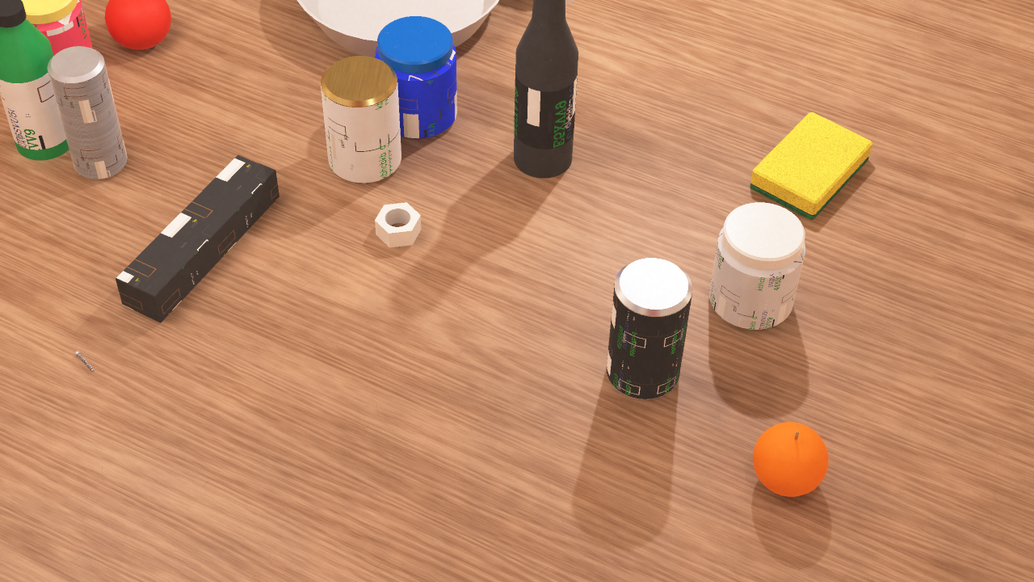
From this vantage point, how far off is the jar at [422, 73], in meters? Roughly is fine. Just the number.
1.5
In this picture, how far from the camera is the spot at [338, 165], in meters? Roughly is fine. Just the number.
1.5
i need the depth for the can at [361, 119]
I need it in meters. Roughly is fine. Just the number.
1.5
